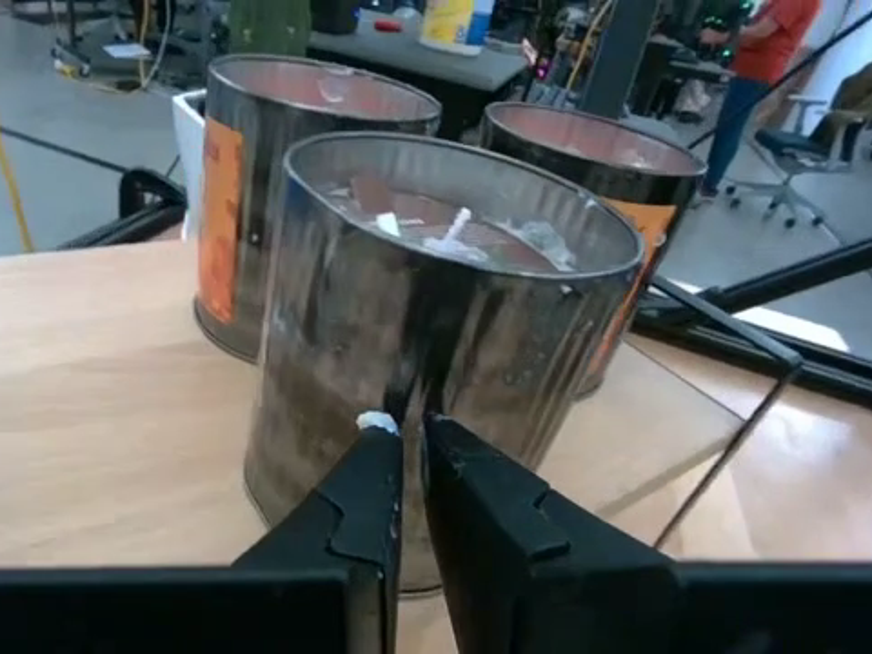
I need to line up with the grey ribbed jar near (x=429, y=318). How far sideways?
Right by 0.3 centimeters.
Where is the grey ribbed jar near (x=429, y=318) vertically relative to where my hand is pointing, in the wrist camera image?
Up by 2.4 centimeters.
